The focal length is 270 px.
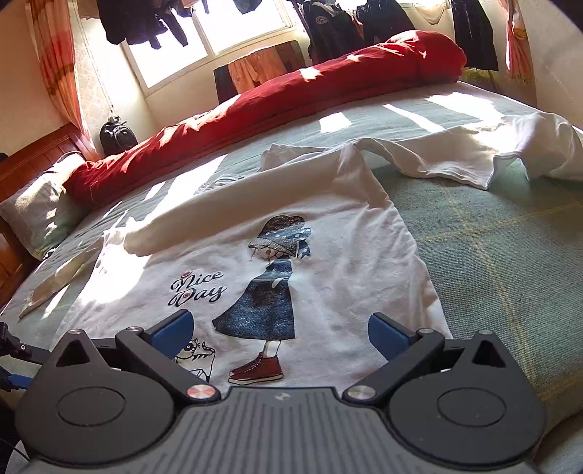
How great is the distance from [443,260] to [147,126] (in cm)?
281.3

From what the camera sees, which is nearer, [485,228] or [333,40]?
[485,228]

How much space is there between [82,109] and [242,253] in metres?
2.14

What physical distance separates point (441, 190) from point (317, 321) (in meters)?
0.18

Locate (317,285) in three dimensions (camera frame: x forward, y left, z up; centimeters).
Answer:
(20.6, -2.7, -2.7)

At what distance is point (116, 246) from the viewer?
1.356ft

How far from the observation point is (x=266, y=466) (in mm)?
36

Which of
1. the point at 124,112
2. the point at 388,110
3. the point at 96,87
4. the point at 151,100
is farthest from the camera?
the point at 151,100

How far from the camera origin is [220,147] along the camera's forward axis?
0.84m

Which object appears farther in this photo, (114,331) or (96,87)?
(96,87)

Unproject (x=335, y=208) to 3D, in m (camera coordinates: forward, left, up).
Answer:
(0.276, -0.055, 0.043)

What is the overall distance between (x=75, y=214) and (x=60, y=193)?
5.77 inches

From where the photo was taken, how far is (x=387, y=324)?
0.361 feet

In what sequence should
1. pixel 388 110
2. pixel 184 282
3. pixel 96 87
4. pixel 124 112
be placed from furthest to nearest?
pixel 124 112 > pixel 96 87 > pixel 388 110 > pixel 184 282

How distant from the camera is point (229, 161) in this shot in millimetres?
645

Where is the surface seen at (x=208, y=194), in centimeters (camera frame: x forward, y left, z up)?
(36.1, 10.1, 7.7)

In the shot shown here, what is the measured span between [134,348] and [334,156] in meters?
0.31

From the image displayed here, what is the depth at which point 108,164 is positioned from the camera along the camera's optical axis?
1.19 meters

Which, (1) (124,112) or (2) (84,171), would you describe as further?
(1) (124,112)

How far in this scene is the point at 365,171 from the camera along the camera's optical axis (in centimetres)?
26.9

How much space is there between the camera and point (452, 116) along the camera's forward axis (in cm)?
40.8

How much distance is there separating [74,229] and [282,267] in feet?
4.20

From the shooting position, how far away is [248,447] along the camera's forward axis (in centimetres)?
4.0
